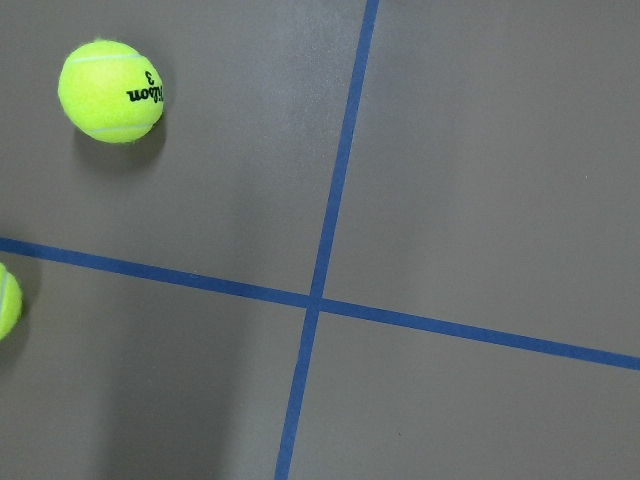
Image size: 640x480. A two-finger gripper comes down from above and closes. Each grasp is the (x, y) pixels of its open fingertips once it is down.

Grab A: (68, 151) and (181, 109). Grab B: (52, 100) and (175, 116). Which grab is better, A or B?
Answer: B

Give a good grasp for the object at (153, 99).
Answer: [[65, 137], [166, 60]]

